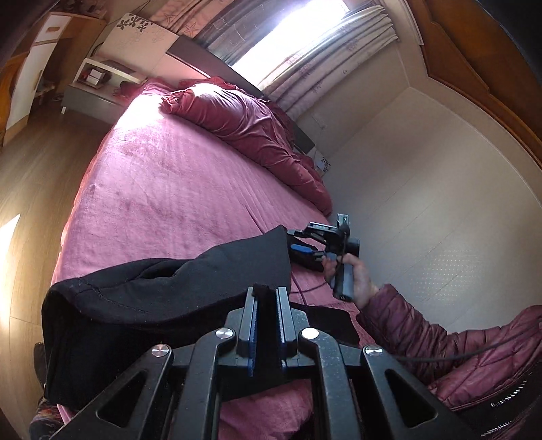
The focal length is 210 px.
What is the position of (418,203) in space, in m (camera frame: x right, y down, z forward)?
(1.665, -0.361, 1.814)

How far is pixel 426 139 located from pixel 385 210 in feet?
3.778

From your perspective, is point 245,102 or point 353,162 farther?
point 353,162

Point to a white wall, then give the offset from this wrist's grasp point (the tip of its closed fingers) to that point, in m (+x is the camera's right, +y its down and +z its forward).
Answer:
(423,210), offset (1.696, -0.313, 1.628)

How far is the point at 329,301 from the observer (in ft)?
2.326

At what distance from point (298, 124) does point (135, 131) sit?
2.063 metres

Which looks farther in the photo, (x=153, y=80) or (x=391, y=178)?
(x=391, y=178)

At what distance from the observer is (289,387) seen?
1.064 ft

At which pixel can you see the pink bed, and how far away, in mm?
(163,190), 450 mm

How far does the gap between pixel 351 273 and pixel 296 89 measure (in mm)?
2004

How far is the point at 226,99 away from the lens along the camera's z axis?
3.258 ft

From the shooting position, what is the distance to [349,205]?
2.397 m

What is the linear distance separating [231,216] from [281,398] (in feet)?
1.588

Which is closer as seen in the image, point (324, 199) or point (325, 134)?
point (324, 199)

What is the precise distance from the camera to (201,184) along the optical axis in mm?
587

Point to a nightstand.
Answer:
(98, 91)

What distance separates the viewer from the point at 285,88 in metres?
1.640

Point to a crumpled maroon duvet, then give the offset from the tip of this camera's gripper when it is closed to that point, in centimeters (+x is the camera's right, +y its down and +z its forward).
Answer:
(244,125), offset (-12.8, -68.1, 96.0)

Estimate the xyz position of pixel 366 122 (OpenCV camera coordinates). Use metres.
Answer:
(1.426, -1.626, 2.410)

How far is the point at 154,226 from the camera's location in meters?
0.365

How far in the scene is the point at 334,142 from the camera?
255.4cm
